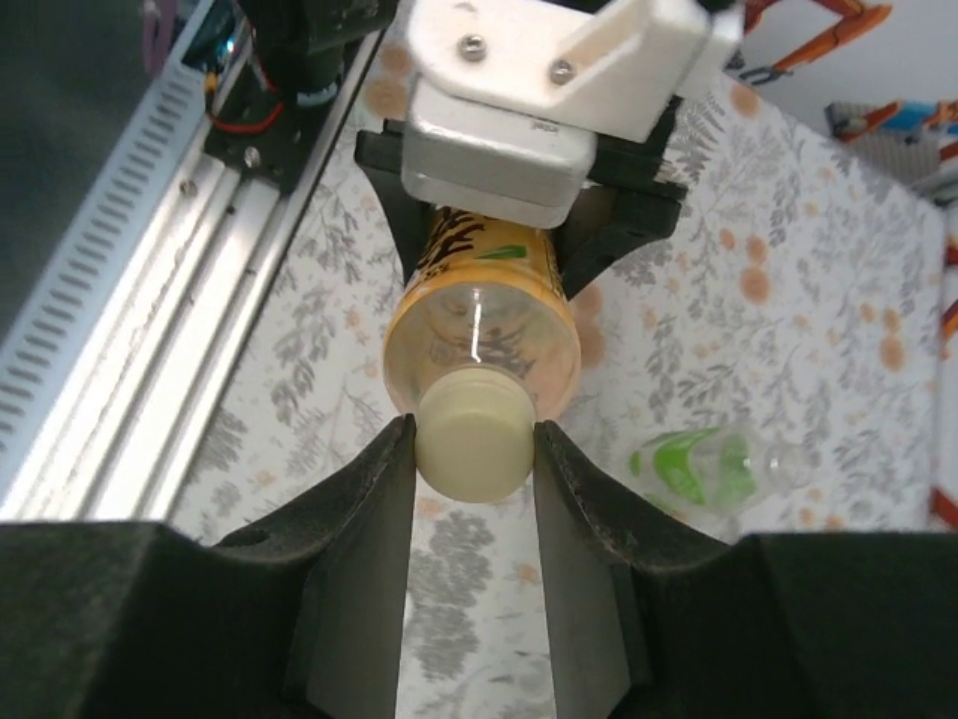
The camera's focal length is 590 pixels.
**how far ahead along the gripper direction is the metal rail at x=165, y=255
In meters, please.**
0.238 meters.

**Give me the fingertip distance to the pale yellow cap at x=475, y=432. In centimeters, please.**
0.1 centimeters.

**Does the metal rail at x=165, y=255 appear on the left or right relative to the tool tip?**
Left.

